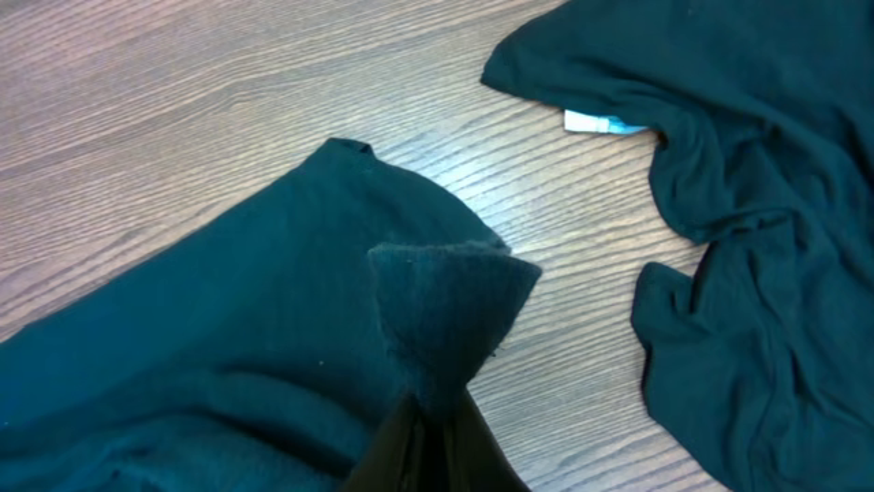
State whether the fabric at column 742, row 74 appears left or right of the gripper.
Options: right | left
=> right
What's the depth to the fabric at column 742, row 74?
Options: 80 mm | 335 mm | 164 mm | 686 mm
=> 335 mm
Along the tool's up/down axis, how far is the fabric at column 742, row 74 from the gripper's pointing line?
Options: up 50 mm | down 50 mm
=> up 50 mm
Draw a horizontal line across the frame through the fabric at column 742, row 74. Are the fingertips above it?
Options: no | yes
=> no
